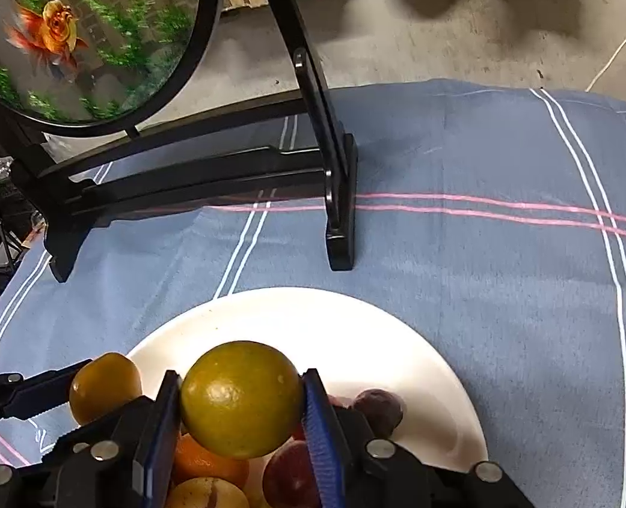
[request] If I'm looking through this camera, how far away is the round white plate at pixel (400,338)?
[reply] 7.7 inches
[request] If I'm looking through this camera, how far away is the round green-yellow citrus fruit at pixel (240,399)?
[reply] 3.7 inches
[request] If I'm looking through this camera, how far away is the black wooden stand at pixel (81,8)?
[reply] 7.7 inches
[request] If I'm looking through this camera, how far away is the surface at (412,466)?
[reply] 2.7 inches
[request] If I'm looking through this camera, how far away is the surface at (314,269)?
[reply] 11.3 inches
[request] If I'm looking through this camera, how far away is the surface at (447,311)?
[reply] 8.9 inches
